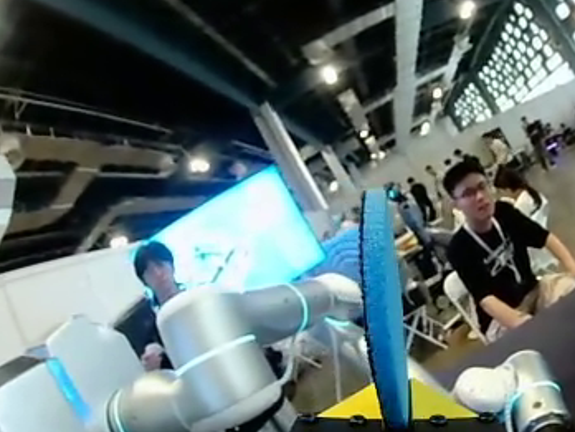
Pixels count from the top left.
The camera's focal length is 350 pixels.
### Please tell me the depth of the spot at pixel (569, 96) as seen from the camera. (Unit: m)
5.280m

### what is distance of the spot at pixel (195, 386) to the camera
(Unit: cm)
39.2cm

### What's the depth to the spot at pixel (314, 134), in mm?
7735mm

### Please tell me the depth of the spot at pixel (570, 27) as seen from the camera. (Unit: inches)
179.4in

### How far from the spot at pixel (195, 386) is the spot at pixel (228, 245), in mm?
1619mm

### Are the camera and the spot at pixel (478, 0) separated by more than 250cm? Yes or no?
yes

